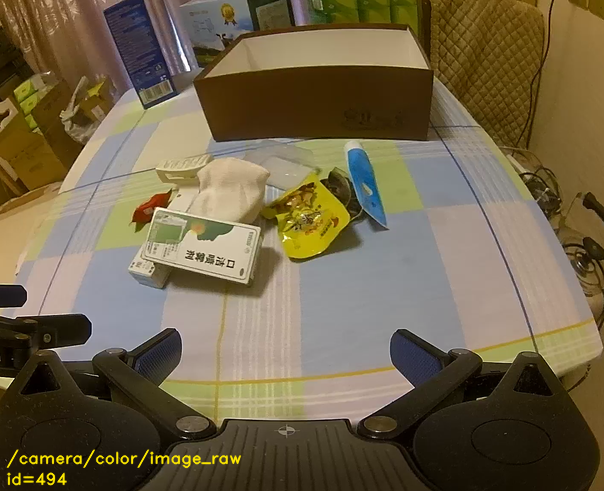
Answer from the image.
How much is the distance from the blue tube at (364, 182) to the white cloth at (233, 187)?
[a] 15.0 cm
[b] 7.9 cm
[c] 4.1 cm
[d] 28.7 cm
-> a
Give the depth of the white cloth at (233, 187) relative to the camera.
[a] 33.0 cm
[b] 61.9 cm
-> a
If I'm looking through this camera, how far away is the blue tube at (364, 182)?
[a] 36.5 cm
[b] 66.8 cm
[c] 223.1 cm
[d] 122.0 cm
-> a
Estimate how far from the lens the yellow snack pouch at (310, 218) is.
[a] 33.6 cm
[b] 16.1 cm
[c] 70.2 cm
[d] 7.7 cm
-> a
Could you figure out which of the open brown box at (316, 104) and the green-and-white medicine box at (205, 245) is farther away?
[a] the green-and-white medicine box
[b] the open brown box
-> b
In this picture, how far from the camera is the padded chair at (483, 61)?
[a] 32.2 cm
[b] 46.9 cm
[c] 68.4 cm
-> c
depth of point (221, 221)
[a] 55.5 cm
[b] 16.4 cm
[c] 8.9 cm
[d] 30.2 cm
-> d
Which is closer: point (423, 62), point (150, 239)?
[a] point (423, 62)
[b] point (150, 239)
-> b
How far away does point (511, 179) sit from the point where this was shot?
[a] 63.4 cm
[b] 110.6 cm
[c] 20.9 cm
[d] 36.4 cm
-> d
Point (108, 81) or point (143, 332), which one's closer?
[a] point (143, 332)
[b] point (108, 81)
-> a
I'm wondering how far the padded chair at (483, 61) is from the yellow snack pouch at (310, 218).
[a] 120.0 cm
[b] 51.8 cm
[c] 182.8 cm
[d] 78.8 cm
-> d
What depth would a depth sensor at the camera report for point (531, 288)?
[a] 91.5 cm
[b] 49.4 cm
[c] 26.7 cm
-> c
